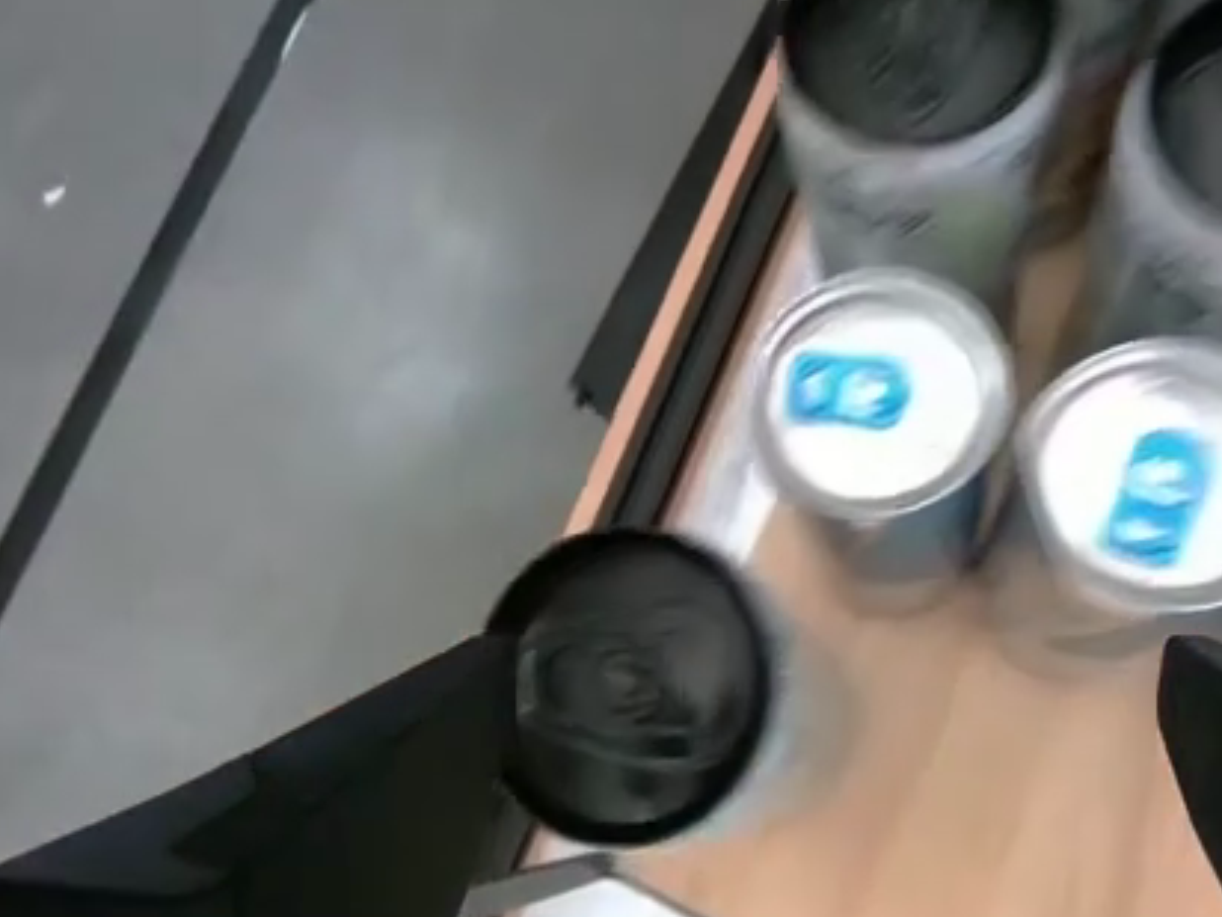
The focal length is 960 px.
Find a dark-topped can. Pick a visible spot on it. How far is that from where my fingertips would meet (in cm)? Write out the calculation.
Where the fingertips would meet: at (827, 676), depth ≈ 11.0 cm
Dark-topped can: at (636, 687), depth ≈ 16.3 cm
Forward = object depth − fingertip depth = 16.3 − 11.0 = 5.3 cm
Right of the fingertips ≈ -2.7 cm
Down from the fingertips ≈ 1.1 cm
Total distance = √(forward² + right² + down²) = √(5.3² + (-2.7)² + 1.1²) = 6.0 cm
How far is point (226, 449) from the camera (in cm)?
140.2
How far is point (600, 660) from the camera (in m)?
0.16
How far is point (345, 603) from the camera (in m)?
1.30
